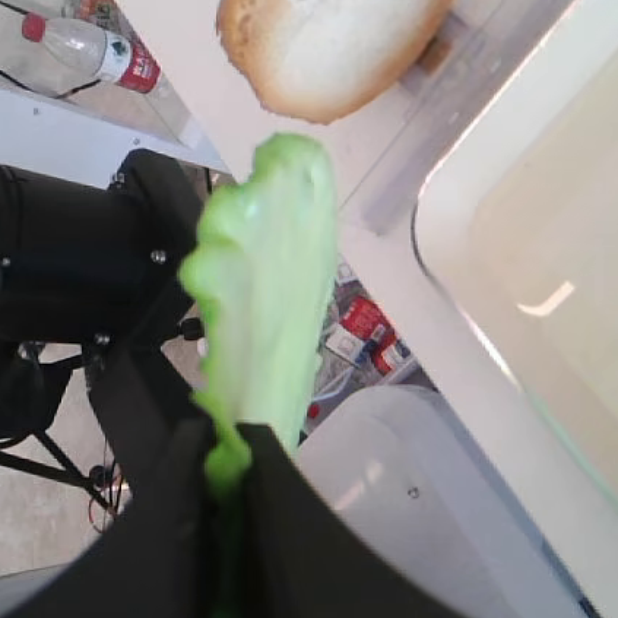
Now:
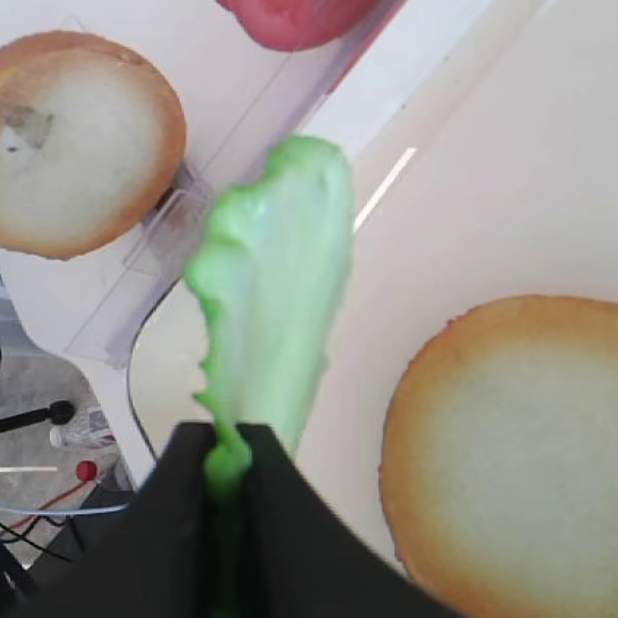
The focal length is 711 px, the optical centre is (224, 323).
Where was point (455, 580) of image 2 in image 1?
out of view
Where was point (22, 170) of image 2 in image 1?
[306, 19]
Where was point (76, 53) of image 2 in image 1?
out of view
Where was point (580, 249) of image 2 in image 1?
out of view
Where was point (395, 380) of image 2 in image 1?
out of view
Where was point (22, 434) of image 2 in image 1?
hidden
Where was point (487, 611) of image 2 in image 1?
out of view
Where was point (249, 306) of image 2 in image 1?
moved
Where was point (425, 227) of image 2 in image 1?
out of view
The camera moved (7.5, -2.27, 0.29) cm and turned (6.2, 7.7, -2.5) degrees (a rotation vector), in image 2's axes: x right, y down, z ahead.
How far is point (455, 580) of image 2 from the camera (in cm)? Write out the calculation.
In image 1: out of view, so can't triangulate
Depth: about 19.6 cm
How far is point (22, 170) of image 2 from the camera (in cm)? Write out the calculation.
In image 1: (306, 19)
Lens distortion: small
With the camera's turn undone = (306, 19) rotated by (-6.2, -7.7, 2.5) degrees = (220, 110)
Parallax in x = 220 - 22 = 198 px
Pixels from centre = 220 - 224 = -4 px
Depth = (focal length * move right - pixels from centre * move ahead) / parallax = (711 * 7.5 - (-4) * 0.29) / 198 = (5332.5 - (-1.16)) / 198 = 5333.66 / 198 = 26.9 cm
